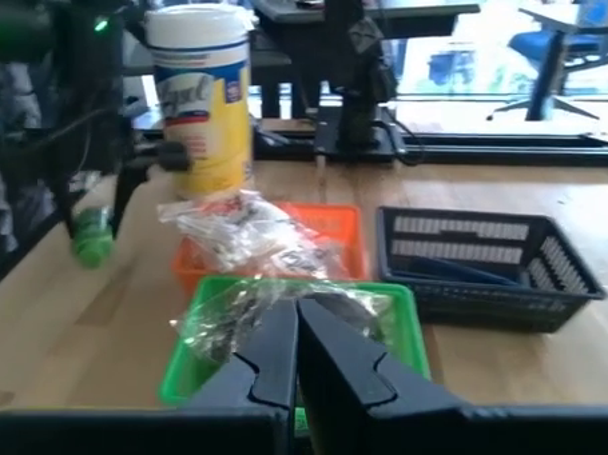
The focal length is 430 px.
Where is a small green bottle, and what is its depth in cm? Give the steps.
Position in the image: (92, 239)
Opposite edges: (74, 237), (112, 237)
Apparent size = 112 − 74 = 38 px
True size ≈ 3.7 cm
Distance = focal length × true size ÷ apparent size = 430 × 3.7 ÷ 38 = 41.9 cm
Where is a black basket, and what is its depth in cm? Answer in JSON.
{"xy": [501, 272], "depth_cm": 40.3}
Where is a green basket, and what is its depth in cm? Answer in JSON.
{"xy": [190, 371], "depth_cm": 27.7}
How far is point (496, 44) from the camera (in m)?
2.990
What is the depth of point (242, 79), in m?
0.479
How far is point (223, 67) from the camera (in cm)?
45.5
